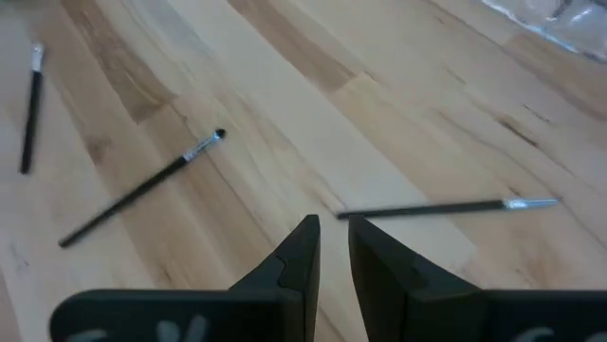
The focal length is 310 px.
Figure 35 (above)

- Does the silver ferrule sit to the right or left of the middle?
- Right.
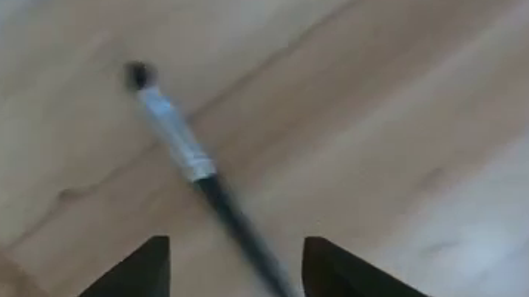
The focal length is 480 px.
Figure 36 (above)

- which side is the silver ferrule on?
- Left.
